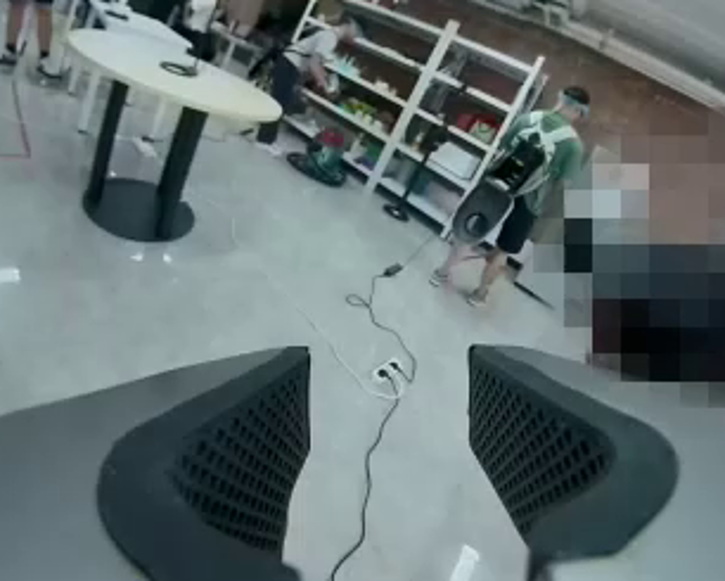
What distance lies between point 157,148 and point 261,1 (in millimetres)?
4275

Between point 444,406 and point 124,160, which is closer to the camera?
point 444,406

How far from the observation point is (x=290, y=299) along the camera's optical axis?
1681 mm

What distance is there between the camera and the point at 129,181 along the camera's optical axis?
1.690 meters

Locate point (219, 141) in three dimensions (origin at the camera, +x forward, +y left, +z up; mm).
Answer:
(2754, 1258, 1219)

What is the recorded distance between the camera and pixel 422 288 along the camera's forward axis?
7.869 feet

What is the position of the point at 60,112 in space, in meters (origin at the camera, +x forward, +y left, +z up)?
(1.794, 2.079, 1.030)

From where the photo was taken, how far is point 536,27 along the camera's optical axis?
2.820 meters

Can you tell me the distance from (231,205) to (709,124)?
4.299m

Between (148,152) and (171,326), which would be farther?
(148,152)

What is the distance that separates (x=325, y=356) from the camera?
151.3 cm

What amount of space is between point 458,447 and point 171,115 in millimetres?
3055

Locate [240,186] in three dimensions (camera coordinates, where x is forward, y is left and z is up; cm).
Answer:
(232.2, 85.3, 68.5)

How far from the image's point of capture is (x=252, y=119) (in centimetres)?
119.2

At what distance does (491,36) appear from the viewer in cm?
308.5

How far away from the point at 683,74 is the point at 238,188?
3.900 metres

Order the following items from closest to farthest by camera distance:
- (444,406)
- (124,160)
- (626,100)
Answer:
(444,406)
(124,160)
(626,100)

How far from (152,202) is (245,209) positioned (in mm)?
583

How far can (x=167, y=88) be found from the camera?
0.948 metres

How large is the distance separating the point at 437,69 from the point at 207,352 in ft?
11.041

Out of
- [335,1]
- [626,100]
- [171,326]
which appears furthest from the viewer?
[335,1]

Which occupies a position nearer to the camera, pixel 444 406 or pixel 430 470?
pixel 430 470

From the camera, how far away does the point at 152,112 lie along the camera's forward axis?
258.1 centimetres
